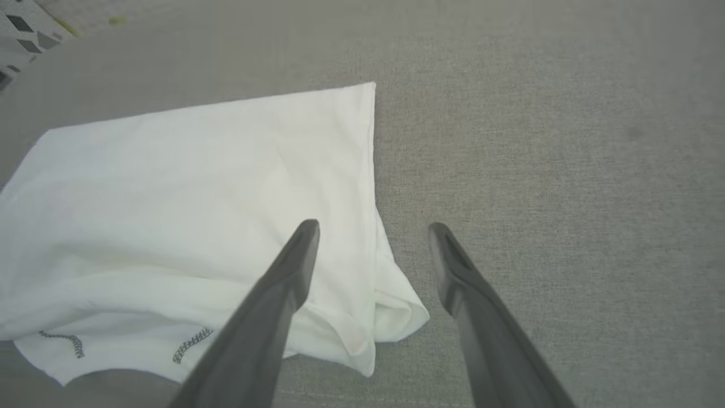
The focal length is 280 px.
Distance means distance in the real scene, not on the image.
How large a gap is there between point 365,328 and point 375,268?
32 mm

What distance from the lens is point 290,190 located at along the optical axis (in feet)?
0.648

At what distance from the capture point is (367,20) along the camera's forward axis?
0.261m

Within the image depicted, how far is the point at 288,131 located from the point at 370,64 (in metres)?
0.090

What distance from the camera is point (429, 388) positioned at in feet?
0.490

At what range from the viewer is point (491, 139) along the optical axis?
18.3cm

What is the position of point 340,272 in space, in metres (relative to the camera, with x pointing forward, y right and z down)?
(0.163, -0.012, 0.040)

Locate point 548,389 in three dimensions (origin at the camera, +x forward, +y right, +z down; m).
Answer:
(0.051, 0.035, 0.035)

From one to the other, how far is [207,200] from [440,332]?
18.1cm

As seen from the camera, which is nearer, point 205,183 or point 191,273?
point 191,273

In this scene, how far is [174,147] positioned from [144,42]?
0.218m

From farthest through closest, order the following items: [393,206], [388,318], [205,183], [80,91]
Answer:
[80,91], [205,183], [393,206], [388,318]

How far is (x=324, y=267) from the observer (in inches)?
6.55

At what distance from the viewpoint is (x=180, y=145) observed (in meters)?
0.234

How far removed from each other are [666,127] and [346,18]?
10.50 inches

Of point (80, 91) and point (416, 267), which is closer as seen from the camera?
point (416, 267)

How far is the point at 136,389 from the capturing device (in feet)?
0.591

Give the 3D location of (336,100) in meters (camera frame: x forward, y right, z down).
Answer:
(0.211, -0.019, -0.079)

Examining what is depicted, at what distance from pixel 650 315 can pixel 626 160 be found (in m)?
0.089

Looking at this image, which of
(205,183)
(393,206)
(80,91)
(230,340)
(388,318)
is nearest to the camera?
(230,340)

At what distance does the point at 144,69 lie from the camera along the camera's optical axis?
301 millimetres

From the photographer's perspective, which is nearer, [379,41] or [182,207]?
[182,207]

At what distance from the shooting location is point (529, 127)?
0.597 feet
